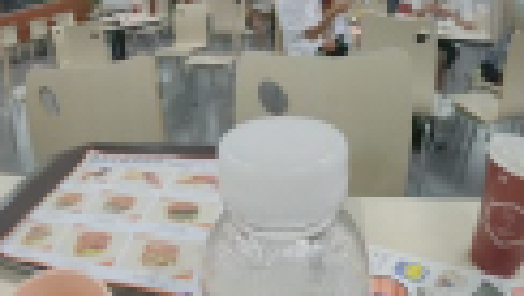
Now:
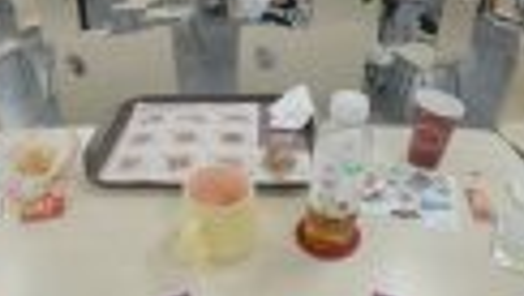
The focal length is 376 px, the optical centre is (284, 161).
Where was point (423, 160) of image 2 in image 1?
[496, 262]
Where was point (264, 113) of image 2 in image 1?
hidden
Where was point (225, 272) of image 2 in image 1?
out of view
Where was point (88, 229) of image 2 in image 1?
out of view
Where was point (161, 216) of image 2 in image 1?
out of view
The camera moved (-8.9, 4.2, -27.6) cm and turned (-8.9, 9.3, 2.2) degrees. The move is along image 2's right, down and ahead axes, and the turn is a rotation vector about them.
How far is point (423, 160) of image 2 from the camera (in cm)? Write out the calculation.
In image 1: (496, 262)
Lens distortion: too large to triangulate
Depth by eye: about 64.0 cm
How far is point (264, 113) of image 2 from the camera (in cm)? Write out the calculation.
In image 1: hidden, so can't triangulate
Depth by eye: about 76.0 cm
